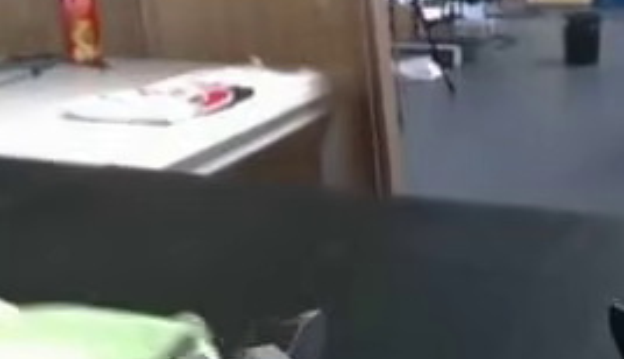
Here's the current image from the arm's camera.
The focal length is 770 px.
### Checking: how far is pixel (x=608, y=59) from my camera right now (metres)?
5.014m

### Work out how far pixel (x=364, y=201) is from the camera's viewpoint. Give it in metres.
0.695m

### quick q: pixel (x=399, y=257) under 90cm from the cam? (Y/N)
Y

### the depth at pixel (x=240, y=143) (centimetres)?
108.0cm

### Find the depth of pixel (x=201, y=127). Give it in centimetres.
104.1cm

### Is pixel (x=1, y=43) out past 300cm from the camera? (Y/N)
N

